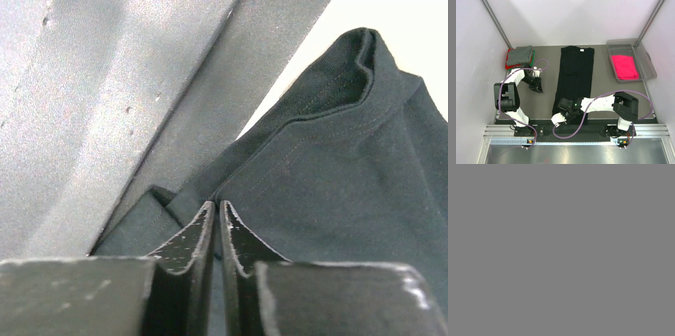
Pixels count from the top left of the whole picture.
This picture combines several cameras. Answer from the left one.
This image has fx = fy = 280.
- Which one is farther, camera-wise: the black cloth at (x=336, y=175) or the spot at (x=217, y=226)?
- the black cloth at (x=336, y=175)
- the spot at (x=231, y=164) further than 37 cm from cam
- nope
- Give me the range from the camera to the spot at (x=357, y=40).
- about 13.1 cm
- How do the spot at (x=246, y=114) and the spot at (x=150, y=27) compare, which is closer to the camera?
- the spot at (x=150, y=27)
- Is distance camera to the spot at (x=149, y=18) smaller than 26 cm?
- yep
